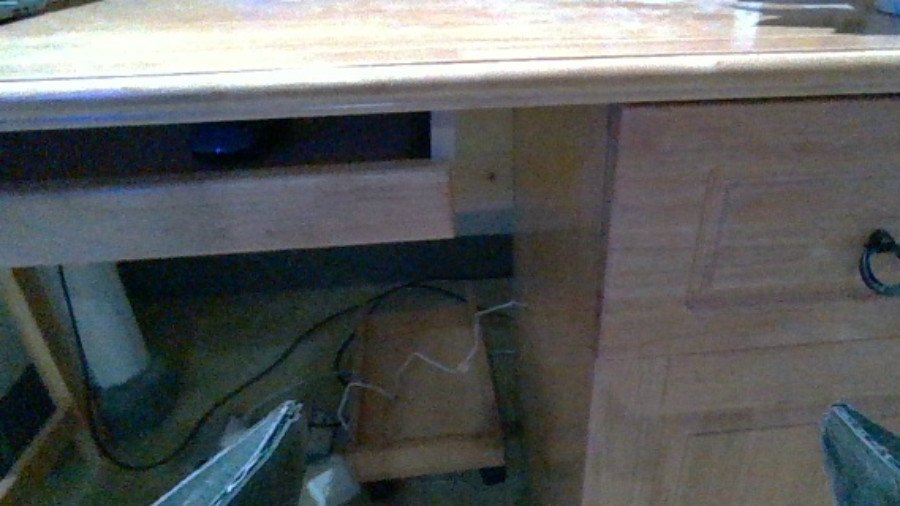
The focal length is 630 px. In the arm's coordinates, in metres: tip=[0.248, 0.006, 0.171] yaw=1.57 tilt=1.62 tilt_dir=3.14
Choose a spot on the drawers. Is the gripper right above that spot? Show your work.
Drawers: pixel (760, 231)
Where the gripper would land: (555, 463)
Error right in the picture ≈ 0.162 m
Error up in the picture ≈ 0.322 m
Picture right, in the arm's axes = (cos(yaw), sin(yaw)) = (cos(1.57), sin(1.57)) = (0.001, 1.000)
Picture up, in the arm's axes = (-sin(yaw), cos(yaw)) = (-1.000, 0.001)
Move = error right × picture right + error up × picture up = 0.162 × (0.001, 1.000) + 0.322 × (-1.000, 0.001) = (-0.322, 0.162) m
Target = tip + move = (0.248, 0.006) + (-0.322, 0.162) = (-0.074, 0.168) m
Length of the move = √((-0.322)² + 0.162²) = 0.360 m
Lined up (within 0.02 m)? 0.360 ≥ 0.02, so no
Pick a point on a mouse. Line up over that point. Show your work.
Mouse: pixel (231, 144)
Where the gripper would land: (555, 463)
Error right in the picture ≈ -0.175 m
Error up in the picture ≈ 0.294 m
Picture right, in the arm's axes = (cos(yaw), sin(yaw)) = (cos(1.57), sin(1.57)) = (0.001, 1.000)
Picture up, in the arm's axes = (-sin(yaw), cos(yaw)) = (-1.000, 0.001)
Move = error right × picture right + error up × picture up = -0.175 × (0.001, 1.000) + 0.294 × (-1.000, 0.001) = (-0.294, -0.175) m
Target = tip + move = (0.248, 0.006) + (-0.294, -0.175) = (-0.046, -0.169) m
Length of the move = √((-0.294)² + (-0.175)²) = 0.342 m
Already lined up (within 0.02 m)? 0.342 ≥ 0.02, so no
